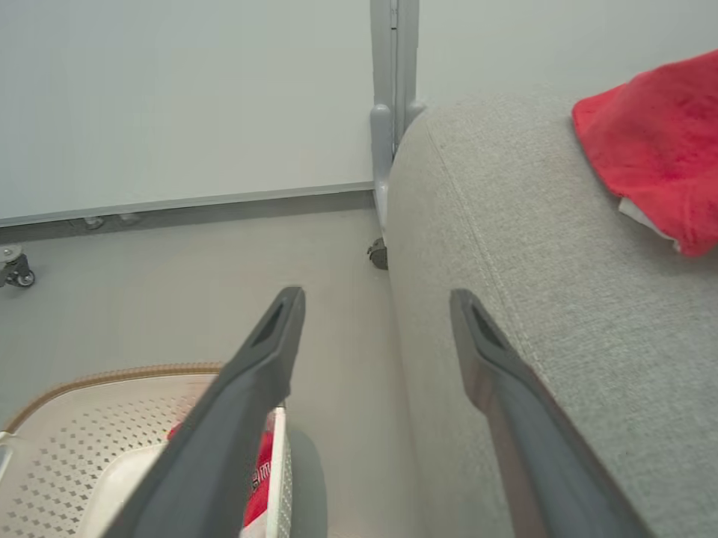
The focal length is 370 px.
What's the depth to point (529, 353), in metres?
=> 0.193 metres
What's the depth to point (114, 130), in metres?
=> 0.667 metres
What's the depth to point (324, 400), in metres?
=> 0.521 metres
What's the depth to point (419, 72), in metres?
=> 0.640 metres
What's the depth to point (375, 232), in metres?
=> 0.772 metres
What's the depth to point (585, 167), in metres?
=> 0.262 metres
